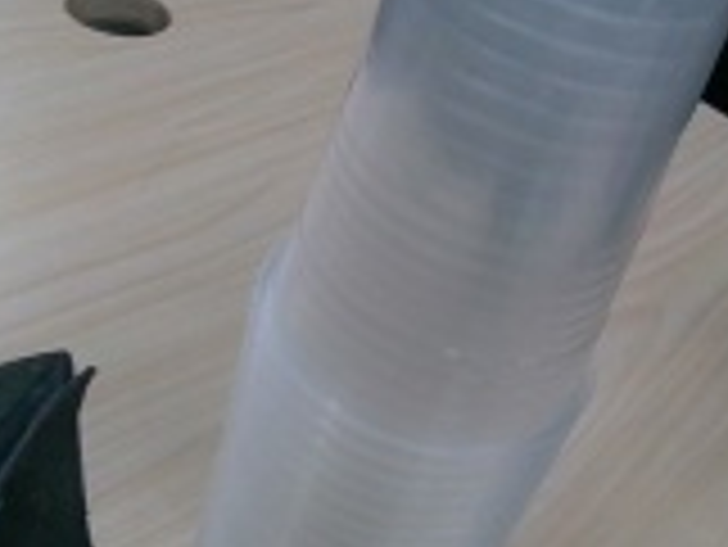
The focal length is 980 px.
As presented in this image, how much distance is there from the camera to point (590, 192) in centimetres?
15.5

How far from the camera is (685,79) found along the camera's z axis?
0.498 ft

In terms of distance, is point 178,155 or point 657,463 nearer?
point 657,463

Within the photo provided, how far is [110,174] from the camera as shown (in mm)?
367

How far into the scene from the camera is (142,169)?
0.375m

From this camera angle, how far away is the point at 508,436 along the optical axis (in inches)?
7.13

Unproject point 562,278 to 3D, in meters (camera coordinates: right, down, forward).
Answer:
(0.033, 0.001, 0.164)

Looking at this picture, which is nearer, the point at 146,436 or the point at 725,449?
the point at 146,436

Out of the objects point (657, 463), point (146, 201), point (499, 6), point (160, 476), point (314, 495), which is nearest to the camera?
point (499, 6)

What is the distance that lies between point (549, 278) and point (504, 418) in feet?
0.099

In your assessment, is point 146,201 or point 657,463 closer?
point 657,463

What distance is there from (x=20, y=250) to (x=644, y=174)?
22.7 cm

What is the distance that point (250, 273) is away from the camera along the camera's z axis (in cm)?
34.5

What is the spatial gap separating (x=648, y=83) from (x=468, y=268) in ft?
0.126

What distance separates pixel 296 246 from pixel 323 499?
1.98 inches

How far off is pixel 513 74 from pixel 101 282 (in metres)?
0.209

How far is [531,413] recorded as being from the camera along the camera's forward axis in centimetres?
18.2

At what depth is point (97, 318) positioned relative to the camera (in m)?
0.309

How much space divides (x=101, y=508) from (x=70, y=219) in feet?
0.404

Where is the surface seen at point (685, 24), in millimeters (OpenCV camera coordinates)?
(46, -35, 144)

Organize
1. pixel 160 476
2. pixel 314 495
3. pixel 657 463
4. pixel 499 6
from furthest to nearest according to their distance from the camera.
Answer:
pixel 657 463 → pixel 160 476 → pixel 314 495 → pixel 499 6

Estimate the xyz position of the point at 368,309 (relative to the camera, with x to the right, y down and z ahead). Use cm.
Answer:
(0.1, 0.6, 16.8)

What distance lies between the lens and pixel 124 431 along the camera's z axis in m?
0.277
